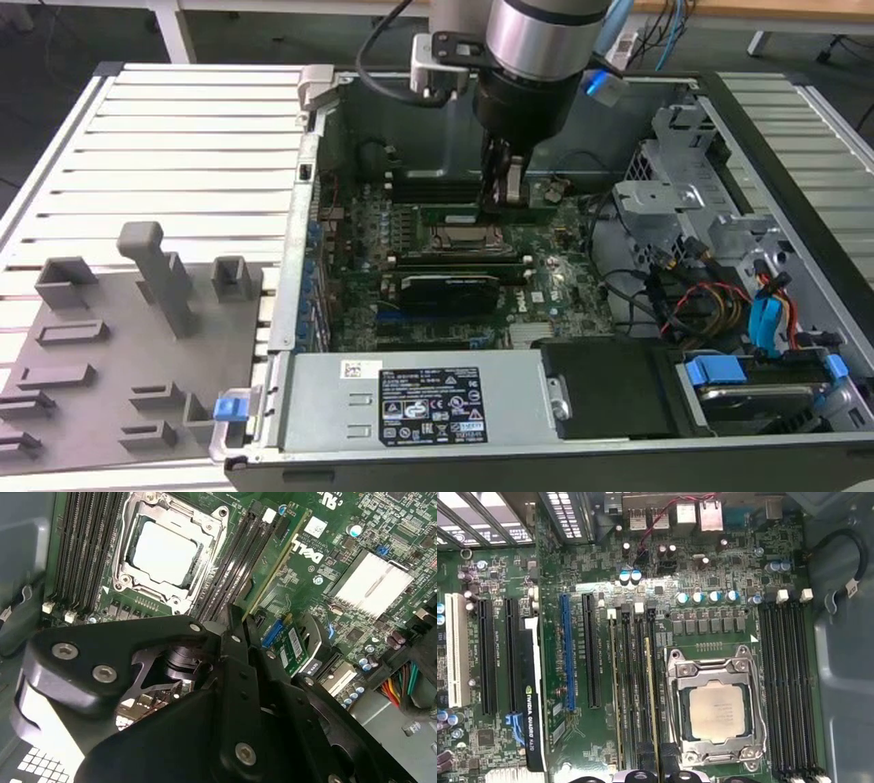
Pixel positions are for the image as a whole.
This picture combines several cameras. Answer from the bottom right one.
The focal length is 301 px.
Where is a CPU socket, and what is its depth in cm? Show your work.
Position in the image: (715, 712)
Opposite edges: (713, 659), (719, 763)
Size in pixels = sqrt((719 - 713)^2 + (763 - 659)^2) = 104 px
Actual size: about 8.3 cm
Distance from the camera = focal length * actual size / size in pixels = 301 * 8.3 / 104 = 24.0 cm
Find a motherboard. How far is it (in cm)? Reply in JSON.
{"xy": [700, 568], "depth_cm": 24.9}
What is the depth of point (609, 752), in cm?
23.8
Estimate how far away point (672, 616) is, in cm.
24.6
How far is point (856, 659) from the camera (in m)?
0.21
